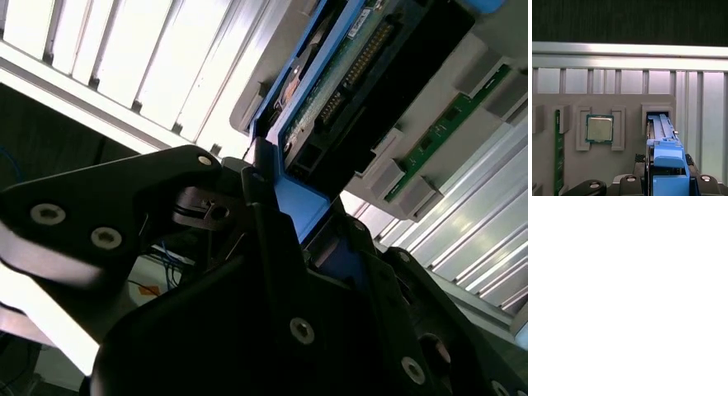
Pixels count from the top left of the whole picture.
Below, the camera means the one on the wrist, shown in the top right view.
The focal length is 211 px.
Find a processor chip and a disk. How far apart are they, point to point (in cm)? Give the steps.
Processor chip: pixel (599, 128), depth ≈ 27.9 cm
Disk: pixel (665, 147), depth ≈ 13.4 cm
Offset across the image ≈ 8.2 cm
Depth offset = 27.9 − 13.4 = 14.5 cm
Straight-line distance = √(offset across the image² + depth offset²) = √(8.2² + 14.5²) = 16.7 cm
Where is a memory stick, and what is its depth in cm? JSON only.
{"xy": [559, 150], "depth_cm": 27.7}
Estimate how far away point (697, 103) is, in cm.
30.7
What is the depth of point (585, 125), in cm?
28.1
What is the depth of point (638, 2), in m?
1.128
